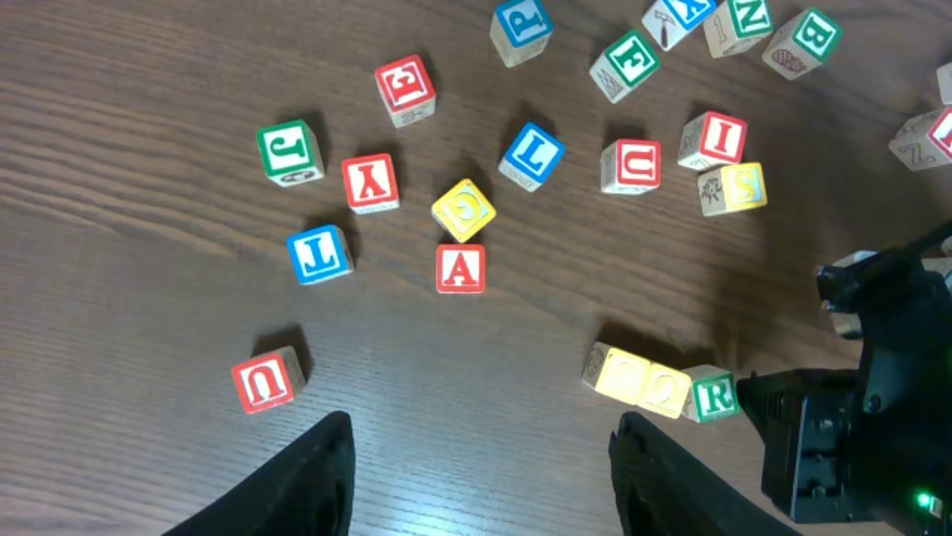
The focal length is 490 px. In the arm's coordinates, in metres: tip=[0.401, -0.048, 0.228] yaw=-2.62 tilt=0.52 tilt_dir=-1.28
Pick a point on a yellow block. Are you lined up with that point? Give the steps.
Yellow block: pixel (464, 210)
Where the gripper would land: (432, 333)
Error right in the image ≈ 0.018 m
Error up in the image ≈ 0.080 m
Image right, in the arm's axes = (cos(yaw), sin(yaw)) = (cos(-2.62), sin(-2.62)) = (-0.867, -0.498)
Image up, in the arm's axes = (-sin(yaw), cos(yaw)) = (0.498, -0.867)
Move = error right × image right + error up × image up = 0.018 × (-0.867, -0.498) + 0.080 × (0.498, -0.867) = (0.024, -0.078) m
New position = tip + move = (0.401, -0.048) + (0.024, -0.078) = (0.425, -0.126) m
Distance to move = √(0.024² + (-0.078)²) = 0.082 m
Lined up (within 0.02 m)? 0.082 ≥ 0.02, so no
